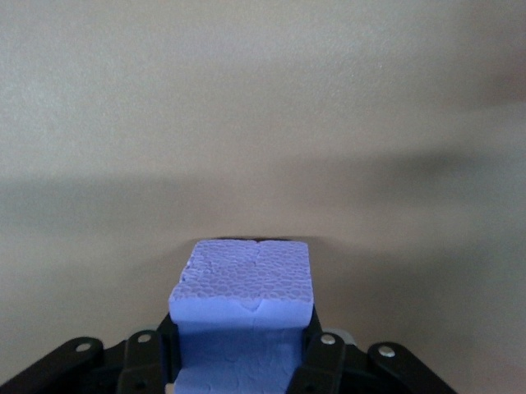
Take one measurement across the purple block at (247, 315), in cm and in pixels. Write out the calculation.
Physical size ≈ 5.2 cm
Edge pixels: (171, 317), (311, 315)
Size in the image = sqrt((311 - 171)^2 + (317 - 315)^2) = 140 px
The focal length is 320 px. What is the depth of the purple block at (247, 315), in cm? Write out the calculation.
Depth = focal length * physical size / size in the image = 320 * 5.2 / 140 = 11.9 cm
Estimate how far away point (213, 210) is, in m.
0.178
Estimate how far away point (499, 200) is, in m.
0.186
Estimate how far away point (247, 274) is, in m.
0.130
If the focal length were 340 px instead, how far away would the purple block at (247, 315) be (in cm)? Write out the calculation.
Depth = focal length * physical size / size in the image = 340 * 5.2 / 140 = 12.6 cm
